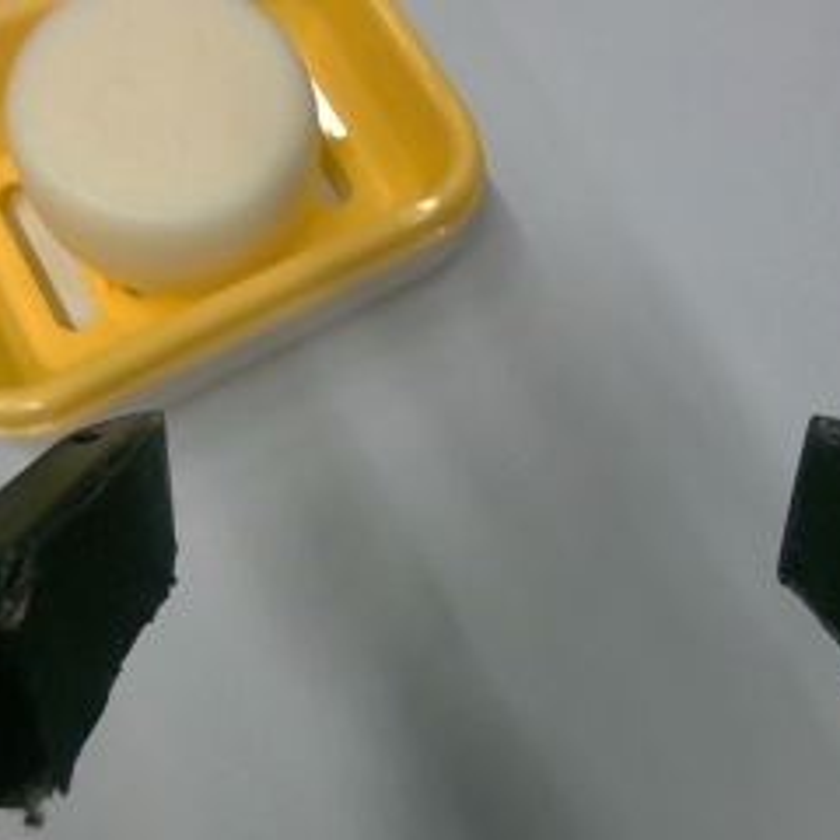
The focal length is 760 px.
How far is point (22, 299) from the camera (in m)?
0.18
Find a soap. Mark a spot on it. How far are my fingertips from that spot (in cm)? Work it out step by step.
Where the fingertips would meet: at (461, 463), depth ≈ 11.2 cm
Soap: at (162, 134), depth ≈ 15.2 cm
Ahead = object depth - fingertip depth = 15.2 - 11.2 = 4.0 cm
Right of the fingertips ≈ -5.7 cm
Down from the fingertips ≈ -6.4 cm
Distance = sqrt(ahead^2 + right^2 + down^2) = sqrt(4.0^2 + (-5.7)^2 + (-6.4)^2) = 9.5 cm
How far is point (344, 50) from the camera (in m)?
0.19
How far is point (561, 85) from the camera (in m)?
0.22
